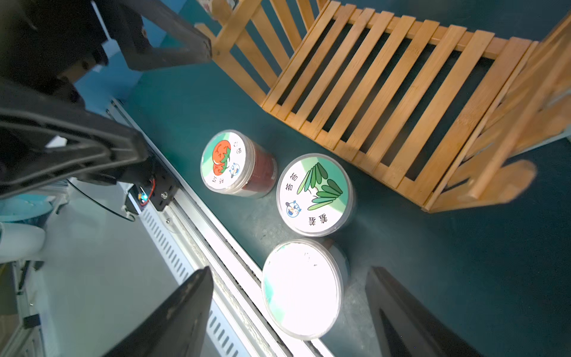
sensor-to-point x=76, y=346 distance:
434 mm
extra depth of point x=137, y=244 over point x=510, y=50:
195 mm
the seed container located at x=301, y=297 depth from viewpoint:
192 mm
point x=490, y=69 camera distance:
238 mm
